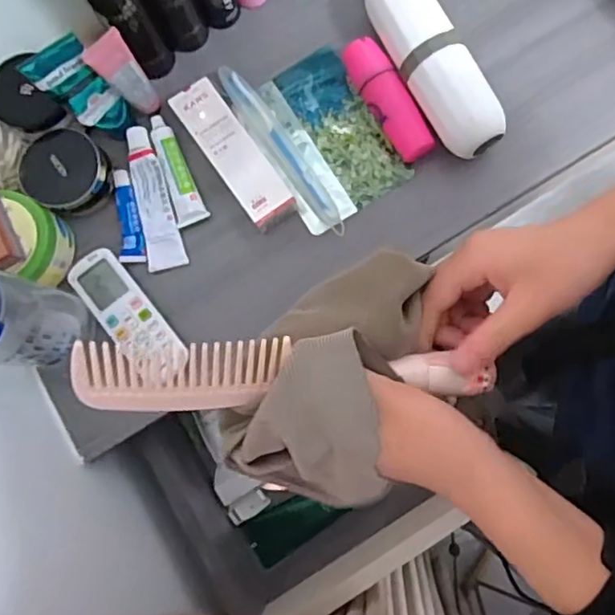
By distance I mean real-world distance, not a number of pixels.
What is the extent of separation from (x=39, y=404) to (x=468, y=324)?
417 millimetres

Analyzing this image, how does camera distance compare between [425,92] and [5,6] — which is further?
[5,6]

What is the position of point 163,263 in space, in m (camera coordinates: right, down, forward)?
(-0.139, -0.044, 0.601)

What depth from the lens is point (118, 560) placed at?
22.21 inches

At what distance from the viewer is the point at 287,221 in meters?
0.60

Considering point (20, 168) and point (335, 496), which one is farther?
point (20, 168)

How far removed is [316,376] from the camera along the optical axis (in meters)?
0.30

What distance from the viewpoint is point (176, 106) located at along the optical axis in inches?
23.57

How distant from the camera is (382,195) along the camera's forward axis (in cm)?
58.9

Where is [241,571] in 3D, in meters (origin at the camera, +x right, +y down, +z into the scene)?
(-0.071, 0.293, 0.693)

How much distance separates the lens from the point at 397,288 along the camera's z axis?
1.077 ft

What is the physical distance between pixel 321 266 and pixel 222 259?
99 millimetres

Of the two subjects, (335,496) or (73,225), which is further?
(73,225)

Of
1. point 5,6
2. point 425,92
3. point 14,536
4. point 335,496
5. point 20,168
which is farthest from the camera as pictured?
point 5,6

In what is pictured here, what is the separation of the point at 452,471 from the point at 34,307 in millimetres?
382

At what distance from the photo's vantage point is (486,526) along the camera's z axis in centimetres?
29.6

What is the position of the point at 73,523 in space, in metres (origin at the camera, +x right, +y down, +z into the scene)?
(-0.197, 0.183, 0.544)

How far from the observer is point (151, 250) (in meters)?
0.60

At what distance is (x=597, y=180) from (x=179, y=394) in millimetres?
476

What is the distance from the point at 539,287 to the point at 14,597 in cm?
41.8

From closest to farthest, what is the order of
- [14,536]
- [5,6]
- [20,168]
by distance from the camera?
[14,536] → [20,168] → [5,6]

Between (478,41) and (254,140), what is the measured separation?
254 millimetres

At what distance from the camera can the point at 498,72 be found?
58.7 cm
